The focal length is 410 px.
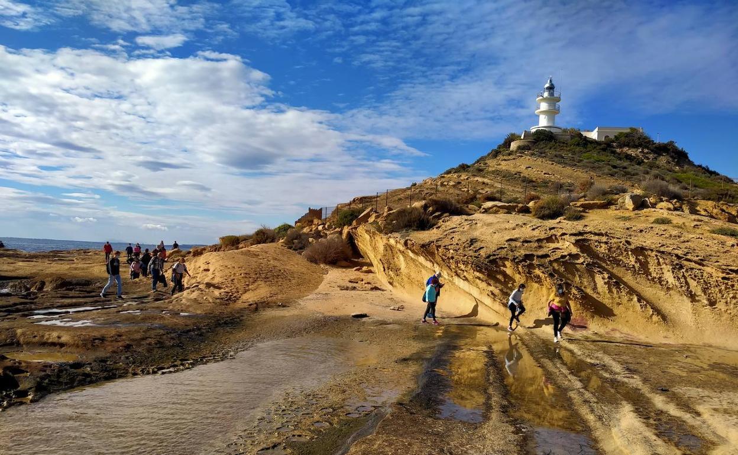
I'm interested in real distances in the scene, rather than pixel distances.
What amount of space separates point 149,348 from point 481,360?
6956 millimetres

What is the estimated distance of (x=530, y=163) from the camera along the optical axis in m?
38.8

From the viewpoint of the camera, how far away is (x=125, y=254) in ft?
118

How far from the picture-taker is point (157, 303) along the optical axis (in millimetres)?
14000

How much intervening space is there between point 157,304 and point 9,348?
5874 mm

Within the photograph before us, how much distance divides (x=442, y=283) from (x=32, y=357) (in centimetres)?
1158

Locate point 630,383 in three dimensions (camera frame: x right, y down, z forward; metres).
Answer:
(4.49, 2.67, 7.08)

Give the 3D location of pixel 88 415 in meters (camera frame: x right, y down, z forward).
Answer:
(-3.68, 2.46, 5.42)

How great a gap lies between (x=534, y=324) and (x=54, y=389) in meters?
11.2

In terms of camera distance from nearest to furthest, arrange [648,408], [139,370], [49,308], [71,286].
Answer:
[648,408] → [139,370] → [49,308] → [71,286]

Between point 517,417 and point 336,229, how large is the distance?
68.0 ft

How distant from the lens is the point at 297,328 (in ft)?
38.4

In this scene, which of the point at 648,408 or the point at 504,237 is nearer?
the point at 648,408

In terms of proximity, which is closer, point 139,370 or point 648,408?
point 648,408

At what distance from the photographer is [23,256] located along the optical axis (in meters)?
33.7

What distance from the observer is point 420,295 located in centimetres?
1667

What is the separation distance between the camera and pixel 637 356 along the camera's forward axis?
8906 millimetres

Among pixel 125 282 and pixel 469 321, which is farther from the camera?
pixel 125 282

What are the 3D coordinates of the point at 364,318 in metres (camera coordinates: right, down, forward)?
(-0.14, 2.97, 13.43)

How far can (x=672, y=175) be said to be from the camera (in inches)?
1389

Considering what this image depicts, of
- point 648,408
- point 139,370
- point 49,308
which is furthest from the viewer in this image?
point 49,308

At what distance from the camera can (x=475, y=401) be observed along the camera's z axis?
622cm

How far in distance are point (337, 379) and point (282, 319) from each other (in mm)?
6065
